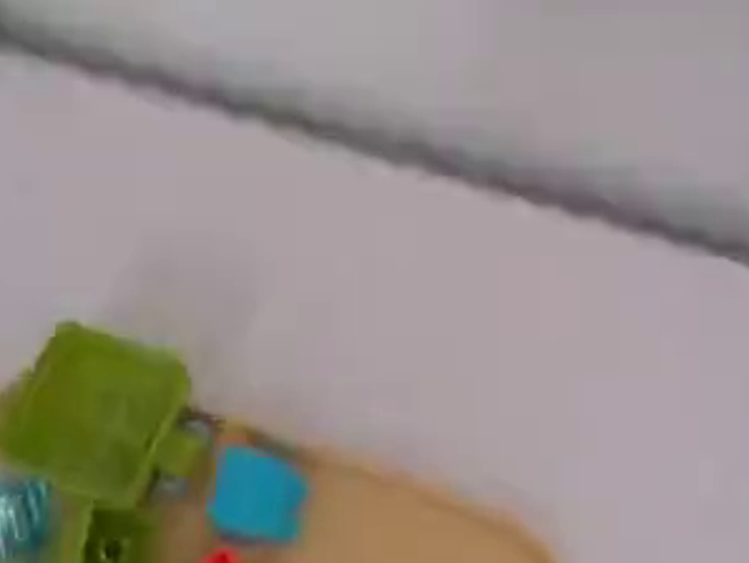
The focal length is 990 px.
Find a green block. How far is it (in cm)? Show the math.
Location: (101, 400)
Edge pixels: (60, 483), (123, 340)
Size in the image = √((123 − 60)² + (483 − 340)²) = 156 px
Physical size ≈ 6.5 cm
Distance = focal length × physical size / size in the image = 990 × 6.5 / 156 = 41.2 cm
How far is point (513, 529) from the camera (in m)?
0.43
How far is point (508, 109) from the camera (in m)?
0.47
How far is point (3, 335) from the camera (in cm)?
48.9
